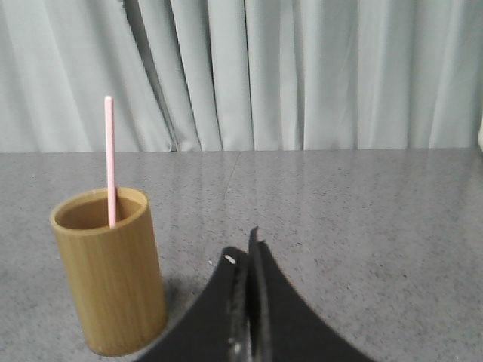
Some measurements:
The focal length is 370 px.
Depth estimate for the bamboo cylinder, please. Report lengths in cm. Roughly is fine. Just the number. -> 30
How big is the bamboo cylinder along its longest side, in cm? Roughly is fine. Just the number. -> 15
